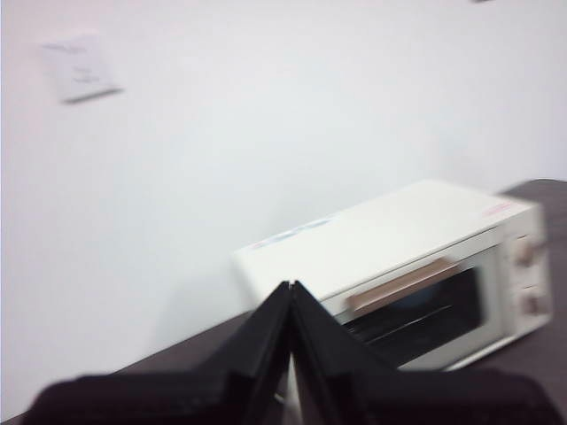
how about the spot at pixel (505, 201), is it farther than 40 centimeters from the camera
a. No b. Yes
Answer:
b
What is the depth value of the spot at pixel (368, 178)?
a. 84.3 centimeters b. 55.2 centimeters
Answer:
a
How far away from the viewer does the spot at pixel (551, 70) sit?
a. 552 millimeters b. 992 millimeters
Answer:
b
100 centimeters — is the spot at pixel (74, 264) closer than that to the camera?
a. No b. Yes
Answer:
b
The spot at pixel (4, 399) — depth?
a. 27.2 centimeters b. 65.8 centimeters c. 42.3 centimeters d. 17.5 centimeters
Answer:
b
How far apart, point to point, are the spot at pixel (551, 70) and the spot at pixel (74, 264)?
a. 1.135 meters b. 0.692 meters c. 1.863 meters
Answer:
a
